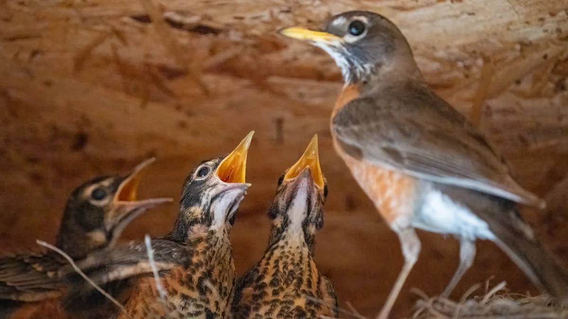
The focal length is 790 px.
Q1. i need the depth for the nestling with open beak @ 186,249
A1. Roughly 33.6 cm

